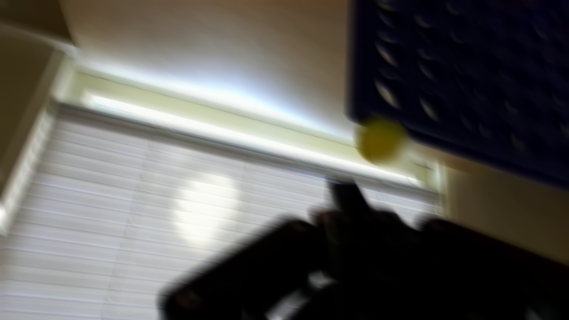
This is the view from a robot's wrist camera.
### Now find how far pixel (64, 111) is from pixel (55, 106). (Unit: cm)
1.7 cm

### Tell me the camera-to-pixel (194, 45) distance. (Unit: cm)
51.2 cm

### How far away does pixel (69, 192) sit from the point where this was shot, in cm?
54.7 cm

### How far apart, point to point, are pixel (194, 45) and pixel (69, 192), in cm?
32.4 cm

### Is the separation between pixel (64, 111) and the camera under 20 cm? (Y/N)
N

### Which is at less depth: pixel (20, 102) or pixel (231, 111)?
pixel (20, 102)

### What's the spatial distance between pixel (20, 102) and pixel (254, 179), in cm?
42.7 cm

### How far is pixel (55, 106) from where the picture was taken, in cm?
58.0 cm

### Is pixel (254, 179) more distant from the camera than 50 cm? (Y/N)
Y

